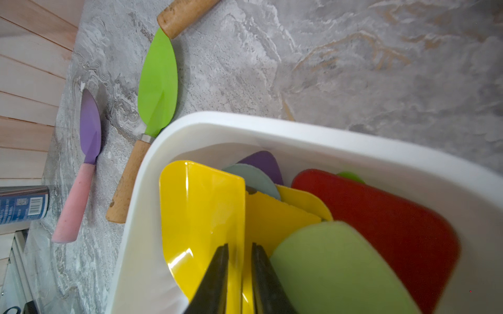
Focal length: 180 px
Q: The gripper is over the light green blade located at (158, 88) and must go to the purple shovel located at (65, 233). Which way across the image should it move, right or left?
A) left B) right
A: A
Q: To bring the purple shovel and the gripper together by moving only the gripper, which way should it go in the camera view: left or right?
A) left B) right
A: A
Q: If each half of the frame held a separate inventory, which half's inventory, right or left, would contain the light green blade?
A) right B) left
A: B
